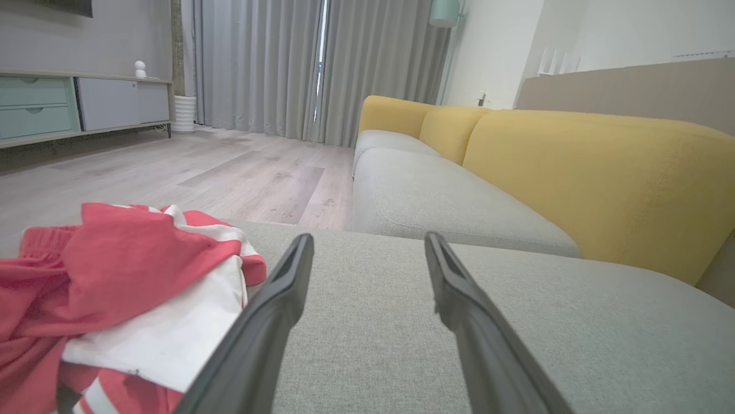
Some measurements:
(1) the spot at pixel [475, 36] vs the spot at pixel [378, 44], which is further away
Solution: spot at pixel [378, 44]
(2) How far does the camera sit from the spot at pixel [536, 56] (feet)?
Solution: 5.5
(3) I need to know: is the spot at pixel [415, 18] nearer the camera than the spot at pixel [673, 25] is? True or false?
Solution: false
